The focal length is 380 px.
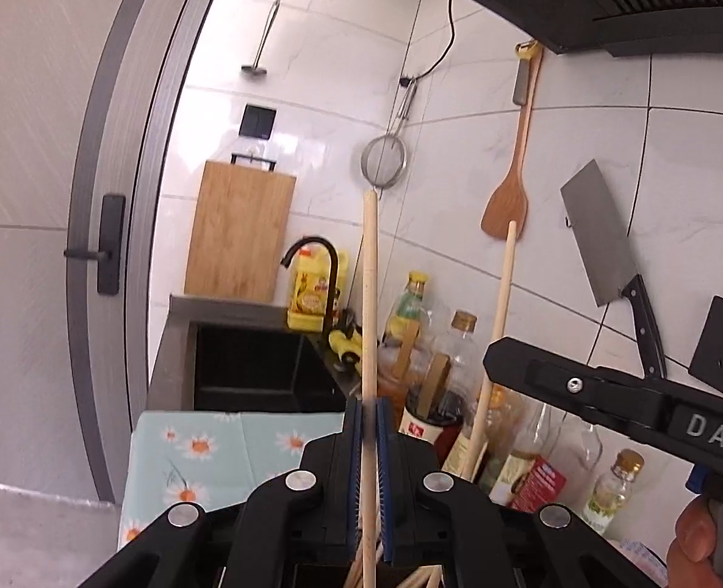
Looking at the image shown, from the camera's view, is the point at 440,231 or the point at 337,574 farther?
the point at 440,231

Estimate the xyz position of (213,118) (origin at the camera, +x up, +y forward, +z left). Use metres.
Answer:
(0.464, 0.864, 0.389)

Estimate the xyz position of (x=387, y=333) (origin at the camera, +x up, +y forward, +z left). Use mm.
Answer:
(-77, 739, -50)

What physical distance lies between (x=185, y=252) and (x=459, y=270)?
0.716 metres

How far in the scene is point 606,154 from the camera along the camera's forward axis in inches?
16.04

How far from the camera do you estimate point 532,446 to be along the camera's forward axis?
1.364 ft

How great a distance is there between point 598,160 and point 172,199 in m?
0.951

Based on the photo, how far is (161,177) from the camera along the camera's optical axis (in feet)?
2.839

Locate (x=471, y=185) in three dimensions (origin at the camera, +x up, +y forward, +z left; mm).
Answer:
(207, 675, -208)

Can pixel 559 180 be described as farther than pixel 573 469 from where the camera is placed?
Yes

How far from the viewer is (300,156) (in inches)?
38.52

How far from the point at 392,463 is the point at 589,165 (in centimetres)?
49.0

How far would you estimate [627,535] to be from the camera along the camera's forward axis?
300mm

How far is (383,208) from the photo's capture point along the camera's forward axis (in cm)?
100.7

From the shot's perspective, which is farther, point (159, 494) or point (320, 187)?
point (320, 187)

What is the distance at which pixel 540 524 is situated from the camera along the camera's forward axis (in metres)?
0.061

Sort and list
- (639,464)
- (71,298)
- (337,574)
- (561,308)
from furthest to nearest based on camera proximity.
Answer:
(71,298) → (561,308) → (639,464) → (337,574)

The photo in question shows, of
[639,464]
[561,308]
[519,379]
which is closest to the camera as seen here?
[519,379]

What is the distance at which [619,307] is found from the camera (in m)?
0.385

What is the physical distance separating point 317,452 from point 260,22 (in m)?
1.104

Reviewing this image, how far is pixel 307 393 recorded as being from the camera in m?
0.993

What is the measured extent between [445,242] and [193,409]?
0.568m

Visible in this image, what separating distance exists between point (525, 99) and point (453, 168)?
0.236 meters
